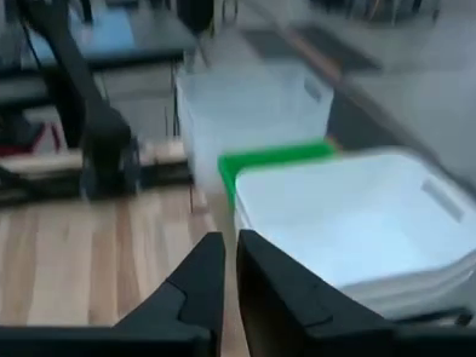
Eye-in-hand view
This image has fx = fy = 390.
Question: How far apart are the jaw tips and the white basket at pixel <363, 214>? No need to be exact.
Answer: Looks like 34 centimetres.

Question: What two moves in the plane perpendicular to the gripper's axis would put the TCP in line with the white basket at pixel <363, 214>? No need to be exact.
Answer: Move the gripper 17 centimetres right and 12 centimetres down.

